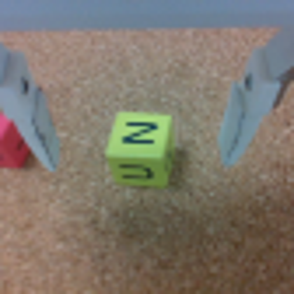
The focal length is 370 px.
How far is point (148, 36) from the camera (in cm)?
32.8
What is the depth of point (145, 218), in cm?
22.3
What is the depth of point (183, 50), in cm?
31.1
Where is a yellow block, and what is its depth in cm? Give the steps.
Pixel: (141, 148)
Edge pixels: (140, 113), (140, 183)
Size in pixels = 183 - 113 = 70 px
Actual size ≈ 4.3 cm
Distance from the camera = focal length * actual size / size in pixels = 370 * 4.3 / 70 = 22.7 cm
